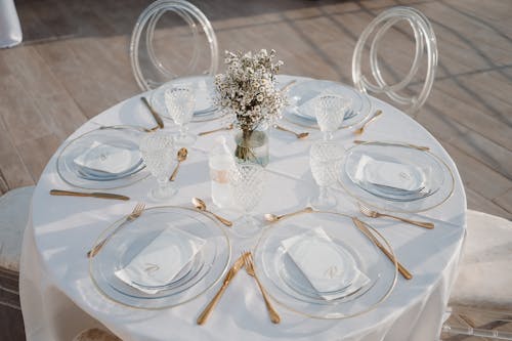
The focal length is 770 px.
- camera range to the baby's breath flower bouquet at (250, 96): 1.93 m
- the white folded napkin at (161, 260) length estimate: 0.20 m
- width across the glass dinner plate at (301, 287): 0.34 m
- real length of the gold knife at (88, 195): 0.21 m
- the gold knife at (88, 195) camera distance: 2.06 m
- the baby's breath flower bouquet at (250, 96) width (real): 0.17 m
